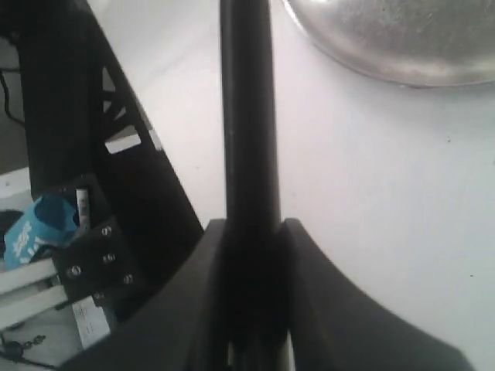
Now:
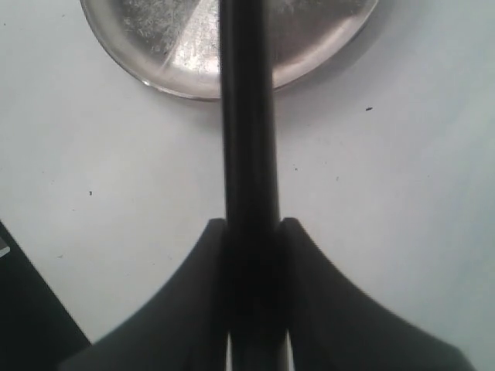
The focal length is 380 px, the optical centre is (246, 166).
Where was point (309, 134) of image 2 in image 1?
[480, 115]
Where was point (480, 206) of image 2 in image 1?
out of view
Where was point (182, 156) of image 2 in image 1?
[331, 109]
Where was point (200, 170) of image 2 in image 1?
[346, 127]
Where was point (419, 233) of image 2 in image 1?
out of view
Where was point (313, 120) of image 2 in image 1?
[490, 101]
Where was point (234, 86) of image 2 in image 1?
moved
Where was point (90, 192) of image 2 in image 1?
hidden
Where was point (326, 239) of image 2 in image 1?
[467, 230]
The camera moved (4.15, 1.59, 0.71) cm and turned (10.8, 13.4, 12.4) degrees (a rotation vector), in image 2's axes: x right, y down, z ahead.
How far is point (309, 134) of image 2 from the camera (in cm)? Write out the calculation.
Same point in image 1: (480, 115)
Lens distortion: small
With the camera's turn undone = (480, 115) rotated by (-10.8, -13.4, -12.4) degrees = (362, 154)
Disparity in x = 362 - 309 = 53 px
Pixels from centre = 362 - 246 = 116 px
Depth = (focal length * move right - pixels from centre * move ahead) / disparity = (380 * 4.15 - 116 * 0.71) / 53 = (1577 - 82.36) / 53 = 1494.64 / 53 = 28.2 cm
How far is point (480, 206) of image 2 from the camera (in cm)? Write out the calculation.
Same point in image 1: out of view, so can't triangulate
Depth ≈ 26.4 cm
